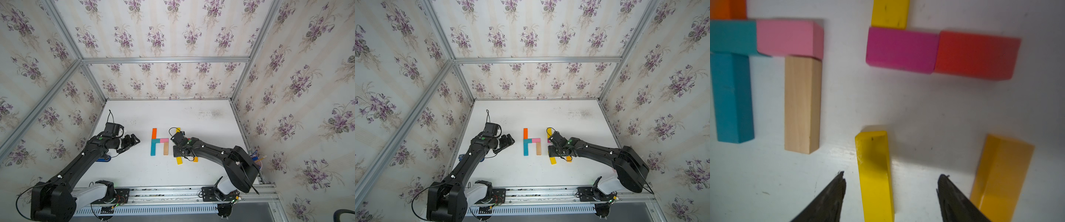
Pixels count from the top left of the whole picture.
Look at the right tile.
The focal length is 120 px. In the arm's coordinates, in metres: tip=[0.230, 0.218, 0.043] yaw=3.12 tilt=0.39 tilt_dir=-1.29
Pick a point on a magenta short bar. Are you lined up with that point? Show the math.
Magenta short bar: pixel (900, 50)
Spot straight below the gripper: (896, 159)
Gap right in the picture ~ 0.002 m
Gap up in the picture ~ 0.098 m
Picture right, in the arm's axes = (cos(yaw), sin(yaw)) = (cos(3.12), sin(3.12)) = (-1.000, 0.022)
Picture up, in the arm's axes = (-sin(yaw), cos(yaw)) = (-0.022, -1.000)
Move = gap right * picture right + gap up * picture up = 0.002 * (-1.000, 0.022) + 0.098 * (-0.022, -1.000) = (-0.004, -0.098) m
Target = tip + move = (0.230, 0.218) + (-0.004, -0.098) = (0.226, 0.120) m
Length of the move = sqrt((-0.004)**2 + (-0.098)**2) = 0.098 m
Lined up (within 0.02 m)? 0.098 >= 0.02, so no
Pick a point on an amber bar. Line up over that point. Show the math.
Amber bar: pixel (1000, 173)
Spot straight below the gripper: (896, 159)
Gap right in the picture ~ 0.089 m
Gap up in the picture ~ 0.001 m
Picture right, in the arm's axes = (cos(yaw), sin(yaw)) = (cos(3.12), sin(3.12)) = (-1.000, 0.022)
Picture up, in the arm's axes = (-sin(yaw), cos(yaw)) = (-0.022, -1.000)
Move = gap right * picture right + gap up * picture up = 0.089 * (-1.000, 0.022) + 0.001 * (-0.022, -1.000) = (-0.089, 0.001) m
Target = tip + move = (0.230, 0.218) + (-0.089, 0.001) = (0.141, 0.219) m
Length of the move = sqrt((-0.089)**2 + 0.001**2) = 0.089 m
Lined up before moving (within 0.02 m)? 0.089 >= 0.02, so no
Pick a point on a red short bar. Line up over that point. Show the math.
Red short bar: pixel (977, 55)
Spot straight below the gripper: (896, 159)
Gap right in the picture ~ 0.063 m
Gap up in the picture ~ 0.091 m
Picture right, in the arm's axes = (cos(yaw), sin(yaw)) = (cos(3.12), sin(3.12)) = (-1.000, 0.022)
Picture up, in the arm's axes = (-sin(yaw), cos(yaw)) = (-0.022, -1.000)
Move = gap right * picture right + gap up * picture up = 0.063 * (-1.000, 0.022) + 0.091 * (-0.022, -1.000) = (-0.065, -0.090) m
Target = tip + move = (0.230, 0.218) + (-0.065, -0.090) = (0.165, 0.128) m
Length of the move = sqrt((-0.065)**2 + (-0.090)**2) = 0.111 m
Lined up before moving (within 0.02 m)? 0.111 >= 0.02, so no
